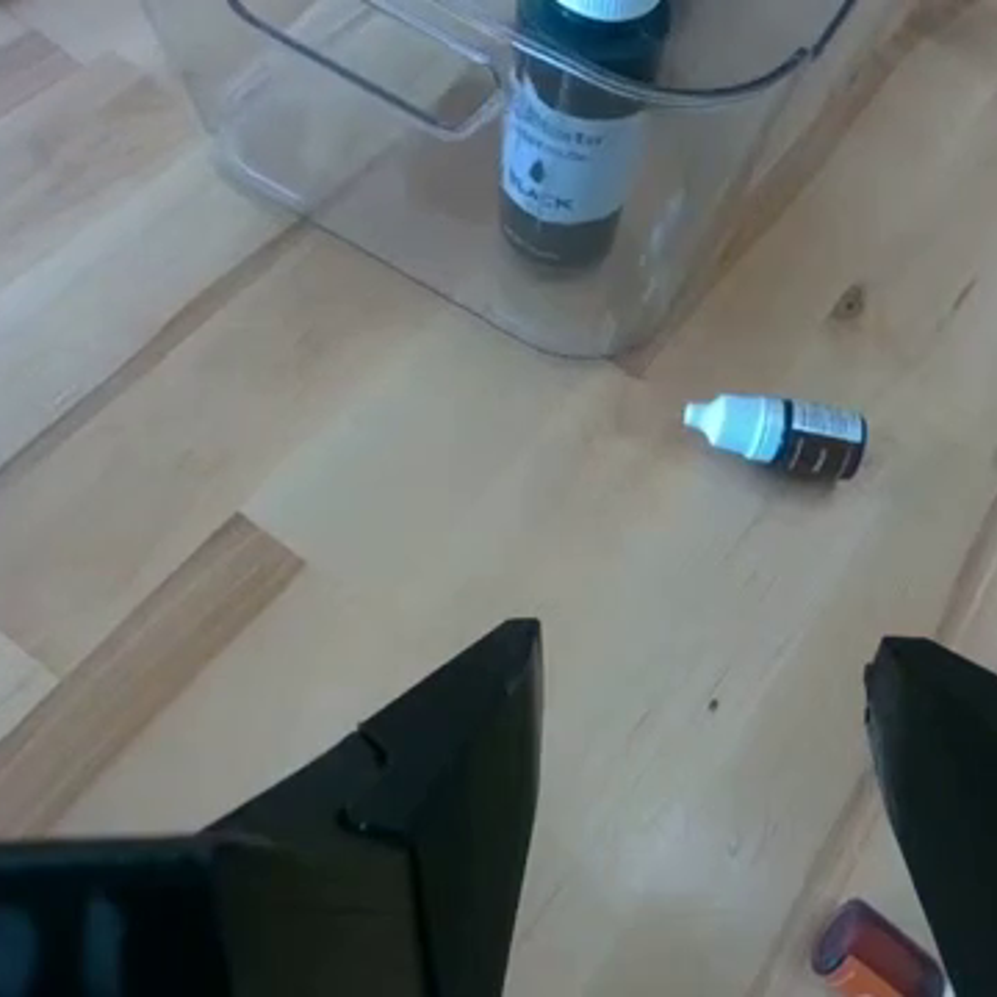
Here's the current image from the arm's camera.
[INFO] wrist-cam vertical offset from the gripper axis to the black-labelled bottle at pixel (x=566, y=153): 6.2 centimetres up
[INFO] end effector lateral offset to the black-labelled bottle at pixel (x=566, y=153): 2.6 centimetres left
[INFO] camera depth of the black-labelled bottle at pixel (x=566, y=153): 20.4 centimetres
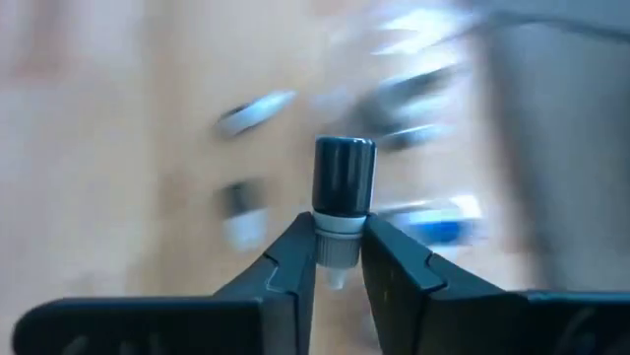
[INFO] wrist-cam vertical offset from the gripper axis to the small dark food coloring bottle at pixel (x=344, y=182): 2.2 centimetres up
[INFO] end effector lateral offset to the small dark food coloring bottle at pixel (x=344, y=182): 0.2 centimetres left
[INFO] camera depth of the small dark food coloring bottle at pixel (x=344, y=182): 9.2 centimetres
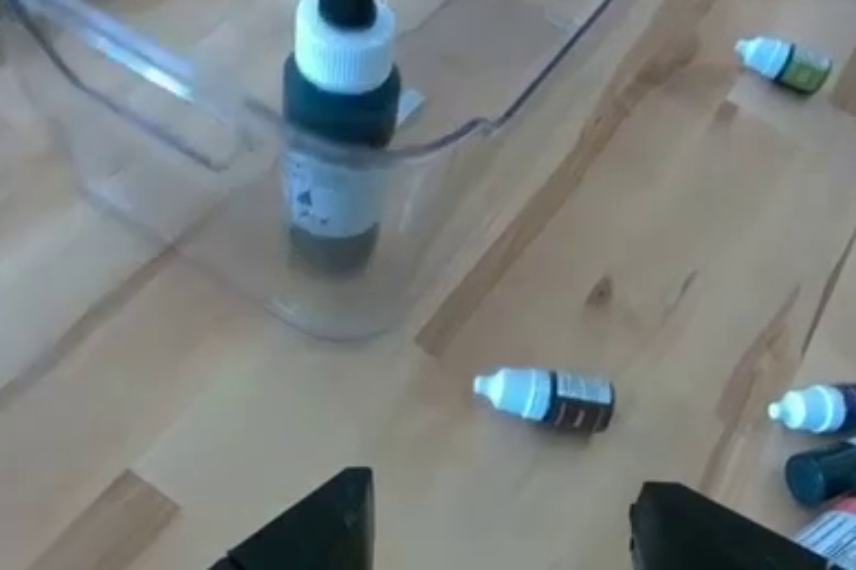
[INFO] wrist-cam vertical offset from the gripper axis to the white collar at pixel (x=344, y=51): 7.3 centimetres up
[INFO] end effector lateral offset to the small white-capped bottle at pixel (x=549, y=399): 2.5 centimetres right
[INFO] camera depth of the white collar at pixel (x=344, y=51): 18.9 centimetres
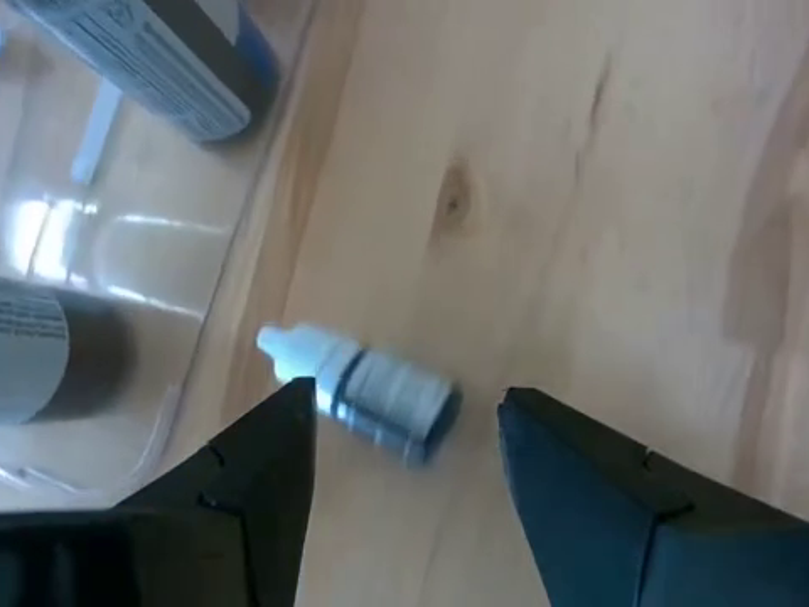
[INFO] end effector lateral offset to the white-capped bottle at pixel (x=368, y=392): 0.9 centimetres left
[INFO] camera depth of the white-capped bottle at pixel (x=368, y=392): 12.9 centimetres
